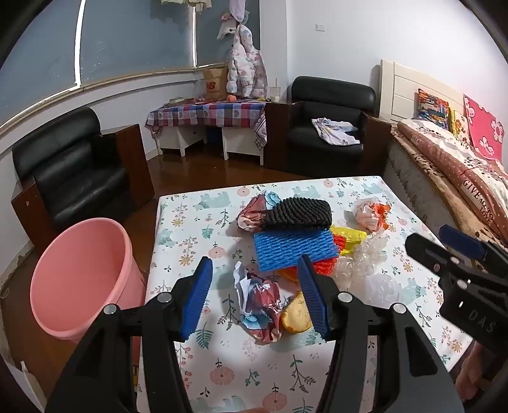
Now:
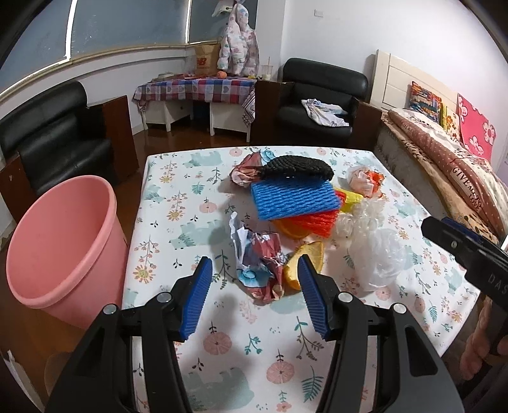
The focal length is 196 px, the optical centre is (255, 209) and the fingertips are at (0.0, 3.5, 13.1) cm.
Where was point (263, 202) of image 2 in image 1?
[263, 255]
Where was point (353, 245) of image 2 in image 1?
[352, 286]
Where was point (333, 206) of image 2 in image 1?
[331, 255]
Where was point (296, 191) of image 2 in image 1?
[295, 242]
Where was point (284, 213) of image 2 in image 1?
[282, 265]
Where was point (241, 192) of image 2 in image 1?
[248, 236]
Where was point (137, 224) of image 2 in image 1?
[152, 269]
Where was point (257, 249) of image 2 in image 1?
[258, 297]
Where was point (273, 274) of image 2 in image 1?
[272, 319]
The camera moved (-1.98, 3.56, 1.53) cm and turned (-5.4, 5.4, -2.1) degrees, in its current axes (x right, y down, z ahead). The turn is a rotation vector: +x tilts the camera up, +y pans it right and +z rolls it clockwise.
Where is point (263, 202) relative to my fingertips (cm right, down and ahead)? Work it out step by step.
Same point in image 1: (263, 255)
Lens distortion: small
With the camera's turn undone = (263, 255) rotated by (5.4, -5.4, 2.1) degrees = (243, 236)
Parallax in y = 236 - 202 = 34 px
Pixels from centre = 236 - 209 = 27 px
Depth = (focal length * move down - pixels from centre * move ahead) / parallax = (196 * 3.56 - 27 * 1.53) / 34 = (697.76 - 41.31) / 34 = 656.45 / 34 = 19.3 cm
Right of the camera = (x - centre x) * depth / focal length = (263 - 255) * 19.3 / 196 = 0.8 cm
Down from the camera = (y - centre y) * depth / focal length = (202 - 209) * 19.3 / 196 = -0.7 cm
From the fingertips = (right, down, depth) - fingertips = (0.8, -0.7, 19.3) - (0.0, 3.5, 13.1) = (0.8, -4.2, 6.2) cm
Between the fingers? no
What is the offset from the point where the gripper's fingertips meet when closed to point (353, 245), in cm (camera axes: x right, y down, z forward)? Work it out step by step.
Same point in image 1: (352, 286)
Lens distortion: too large to triangulate
Depth ≈ 19.0 cm
Right of the camera ≈ 10.6 cm
Down from the camera ≈ 3.9 cm
From the fingertips = (right, down, depth) - fingertips = (10.6, 3.9, 19.0) - (0.0, 3.5, 13.1) = (10.6, 0.4, 5.9) cm
Between the fingers? no
